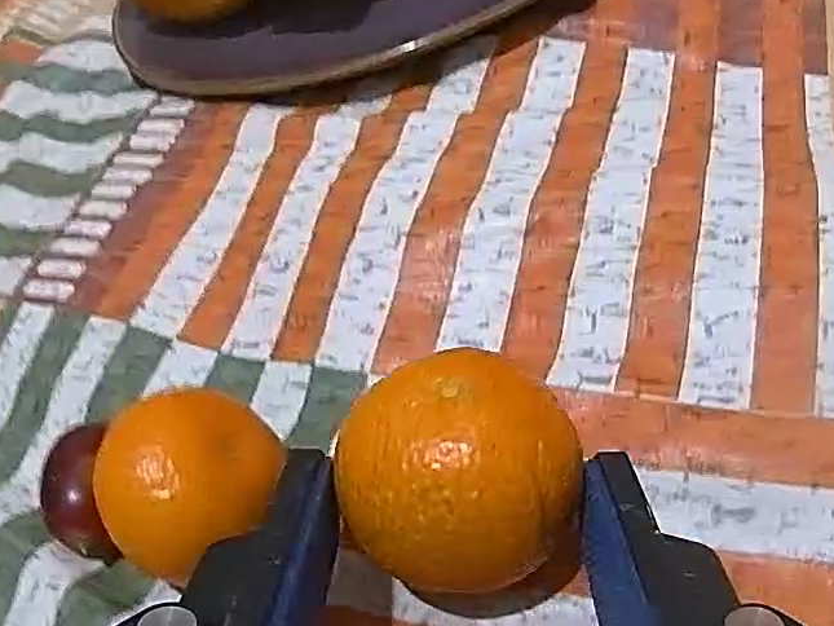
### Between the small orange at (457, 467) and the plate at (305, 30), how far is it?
17.9 cm

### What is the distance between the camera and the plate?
Maybe 24.3 cm.

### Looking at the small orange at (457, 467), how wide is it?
The small orange at (457, 467): about 3.6 cm.

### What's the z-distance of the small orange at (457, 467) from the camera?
It's roughly 10.5 cm from the lens.

